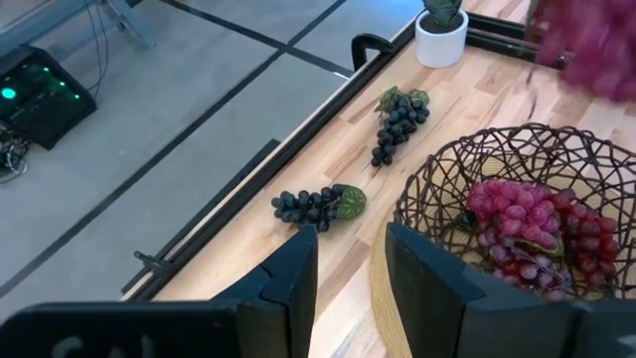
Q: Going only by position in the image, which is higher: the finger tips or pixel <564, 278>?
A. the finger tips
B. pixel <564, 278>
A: A
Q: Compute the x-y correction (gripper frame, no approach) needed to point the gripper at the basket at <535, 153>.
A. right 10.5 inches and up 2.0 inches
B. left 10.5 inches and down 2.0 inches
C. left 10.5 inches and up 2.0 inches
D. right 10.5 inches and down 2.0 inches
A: D
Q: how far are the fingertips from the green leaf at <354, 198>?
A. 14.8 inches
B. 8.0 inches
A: A
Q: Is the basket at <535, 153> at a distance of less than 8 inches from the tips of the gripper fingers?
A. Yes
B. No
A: B
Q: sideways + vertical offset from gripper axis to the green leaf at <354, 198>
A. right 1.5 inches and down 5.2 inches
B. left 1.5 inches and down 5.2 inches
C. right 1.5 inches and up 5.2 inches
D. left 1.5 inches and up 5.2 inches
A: A
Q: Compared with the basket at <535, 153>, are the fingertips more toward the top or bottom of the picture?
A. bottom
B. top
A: A
